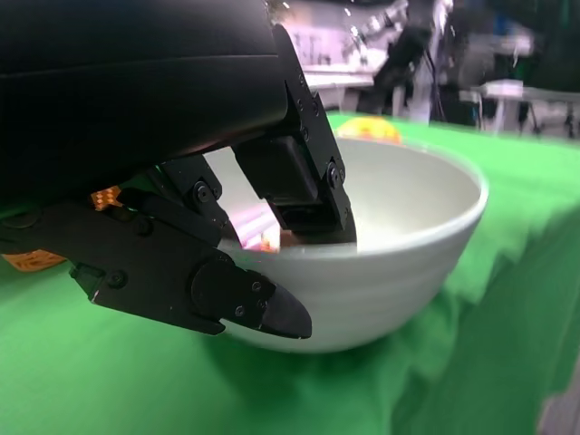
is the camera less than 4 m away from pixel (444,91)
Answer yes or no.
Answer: yes
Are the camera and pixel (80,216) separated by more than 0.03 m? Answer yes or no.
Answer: yes
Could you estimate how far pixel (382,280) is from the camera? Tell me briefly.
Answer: Measured from the camera, pixel (382,280) is 0.128 m away.
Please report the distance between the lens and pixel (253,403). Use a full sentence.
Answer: The distance between the camera and pixel (253,403) comes out to 0.180 m.
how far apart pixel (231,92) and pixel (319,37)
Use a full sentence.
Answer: In the real scene, pixel (231,92) and pixel (319,37) are separated by 5.884 m, point to point.
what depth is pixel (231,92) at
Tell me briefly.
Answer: The range from the camera to pixel (231,92) is 0.072 m.
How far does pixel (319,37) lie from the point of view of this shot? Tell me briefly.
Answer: The range from the camera to pixel (319,37) is 5.295 m.
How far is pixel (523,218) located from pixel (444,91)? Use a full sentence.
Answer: The real-world distance between pixel (523,218) and pixel (444,91) is approximately 2.916 m.
